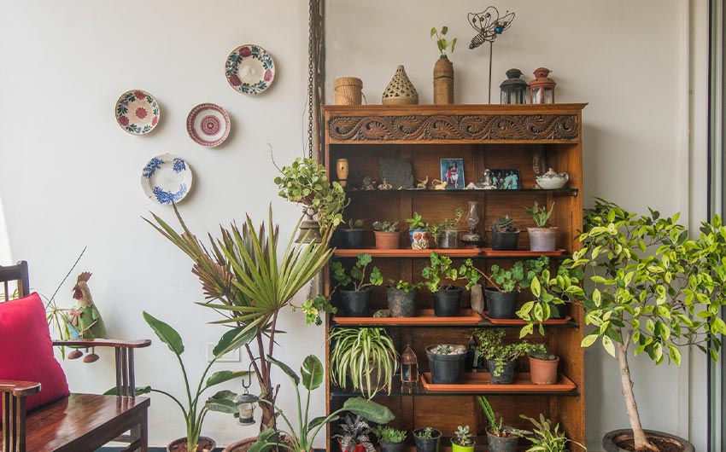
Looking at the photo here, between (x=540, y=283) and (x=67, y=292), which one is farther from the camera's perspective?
(x=67, y=292)

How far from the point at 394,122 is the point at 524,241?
1.03 metres

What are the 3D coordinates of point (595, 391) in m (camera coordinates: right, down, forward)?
(1.31, 0.94, 2.87)

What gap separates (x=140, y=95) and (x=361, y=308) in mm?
1754

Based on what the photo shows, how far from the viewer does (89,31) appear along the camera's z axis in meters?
2.95

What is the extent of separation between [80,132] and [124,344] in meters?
1.35

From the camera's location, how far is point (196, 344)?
293 centimetres

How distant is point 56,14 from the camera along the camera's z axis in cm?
295

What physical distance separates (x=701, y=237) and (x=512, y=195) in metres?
0.93

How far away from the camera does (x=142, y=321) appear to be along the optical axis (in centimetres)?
296

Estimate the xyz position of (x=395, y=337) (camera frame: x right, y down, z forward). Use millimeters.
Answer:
(186, 631, 2883)

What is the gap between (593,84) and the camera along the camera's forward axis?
2867 millimetres

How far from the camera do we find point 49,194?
2982 mm

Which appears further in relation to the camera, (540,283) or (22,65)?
(22,65)

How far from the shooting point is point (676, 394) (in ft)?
9.36

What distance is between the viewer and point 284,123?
292cm

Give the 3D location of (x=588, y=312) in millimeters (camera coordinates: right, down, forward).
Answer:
(1061, 407, 2391)

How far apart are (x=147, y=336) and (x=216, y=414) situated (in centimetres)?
60

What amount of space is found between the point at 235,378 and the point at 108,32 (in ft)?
6.92

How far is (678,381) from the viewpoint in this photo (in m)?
2.85
